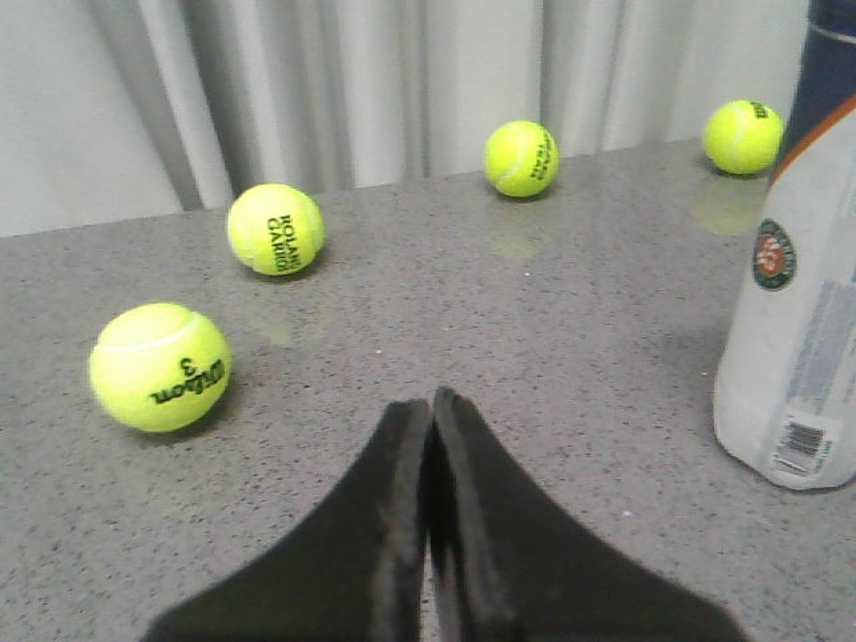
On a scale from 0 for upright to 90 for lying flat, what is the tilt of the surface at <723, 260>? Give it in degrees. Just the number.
90

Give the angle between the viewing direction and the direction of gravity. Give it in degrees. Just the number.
55

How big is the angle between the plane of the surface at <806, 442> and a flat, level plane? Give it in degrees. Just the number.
90

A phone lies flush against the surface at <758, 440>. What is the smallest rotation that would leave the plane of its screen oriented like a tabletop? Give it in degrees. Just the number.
87

